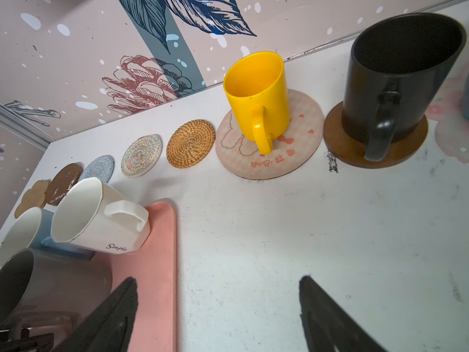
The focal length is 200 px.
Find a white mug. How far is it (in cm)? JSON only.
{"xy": [100, 221], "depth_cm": 23.8}
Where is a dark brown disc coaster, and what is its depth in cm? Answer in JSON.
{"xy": [348, 149], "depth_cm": 25.5}
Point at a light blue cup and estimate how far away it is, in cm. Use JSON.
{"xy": [24, 236], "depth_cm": 32.3}
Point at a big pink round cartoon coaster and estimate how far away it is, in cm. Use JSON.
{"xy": [241, 158], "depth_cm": 32.5}
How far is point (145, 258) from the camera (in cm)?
30.9
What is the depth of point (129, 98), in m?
0.55
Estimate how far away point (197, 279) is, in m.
0.27
